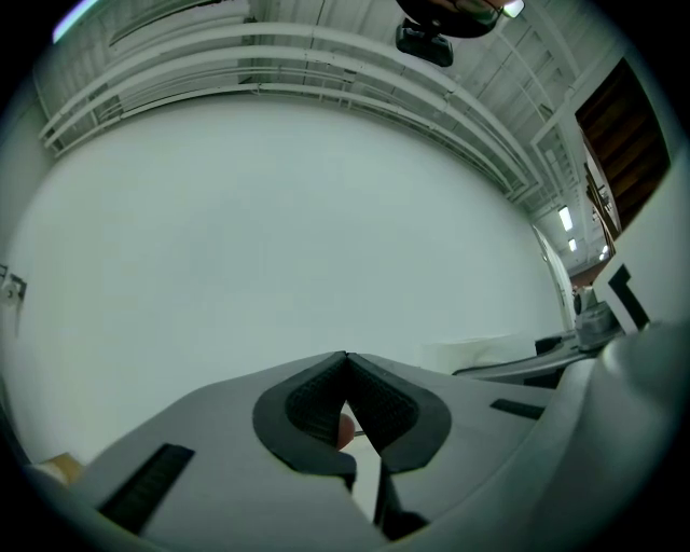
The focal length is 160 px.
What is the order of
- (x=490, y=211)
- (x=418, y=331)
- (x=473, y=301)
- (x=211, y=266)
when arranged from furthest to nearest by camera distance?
1. (x=490, y=211)
2. (x=473, y=301)
3. (x=418, y=331)
4. (x=211, y=266)

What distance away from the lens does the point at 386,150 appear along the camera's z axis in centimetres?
74.0

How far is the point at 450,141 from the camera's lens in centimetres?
112.7

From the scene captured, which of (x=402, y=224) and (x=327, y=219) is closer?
(x=327, y=219)

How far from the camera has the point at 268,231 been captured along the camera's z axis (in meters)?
0.375

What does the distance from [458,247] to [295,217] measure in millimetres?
623

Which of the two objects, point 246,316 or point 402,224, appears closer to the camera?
point 246,316

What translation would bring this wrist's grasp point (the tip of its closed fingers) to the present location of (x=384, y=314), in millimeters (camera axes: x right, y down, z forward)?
(88, 41, 268)

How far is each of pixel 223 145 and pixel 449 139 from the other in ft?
5.807

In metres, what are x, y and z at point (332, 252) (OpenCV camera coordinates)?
(-0.029, -0.056, 0.402)

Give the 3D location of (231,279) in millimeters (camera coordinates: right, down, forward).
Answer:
(-243, 10, 309)

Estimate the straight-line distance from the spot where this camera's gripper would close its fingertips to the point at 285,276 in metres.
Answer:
0.278

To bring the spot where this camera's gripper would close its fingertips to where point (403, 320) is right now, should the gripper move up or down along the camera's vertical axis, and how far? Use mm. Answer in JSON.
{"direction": "down", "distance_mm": 61}

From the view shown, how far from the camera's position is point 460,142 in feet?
3.228

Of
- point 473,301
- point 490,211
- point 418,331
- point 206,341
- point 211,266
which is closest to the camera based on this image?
point 206,341

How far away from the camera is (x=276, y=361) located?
0.278 meters

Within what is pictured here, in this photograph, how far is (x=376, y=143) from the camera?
0.745 meters

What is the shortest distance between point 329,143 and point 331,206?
41.6 cm

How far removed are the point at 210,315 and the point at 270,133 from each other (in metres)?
0.769

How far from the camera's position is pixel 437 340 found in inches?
15.43

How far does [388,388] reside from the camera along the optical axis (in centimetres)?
6.8

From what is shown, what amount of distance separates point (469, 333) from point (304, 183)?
0.719 metres

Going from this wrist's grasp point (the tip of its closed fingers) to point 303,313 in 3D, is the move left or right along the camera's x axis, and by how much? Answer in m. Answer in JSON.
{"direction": "left", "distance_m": 0.093}

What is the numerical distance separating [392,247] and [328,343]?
32.1cm

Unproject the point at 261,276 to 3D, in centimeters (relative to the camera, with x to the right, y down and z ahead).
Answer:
(-18.0, 0.3, 33.0)

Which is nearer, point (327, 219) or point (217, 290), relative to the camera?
point (217, 290)

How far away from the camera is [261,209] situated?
1.285ft
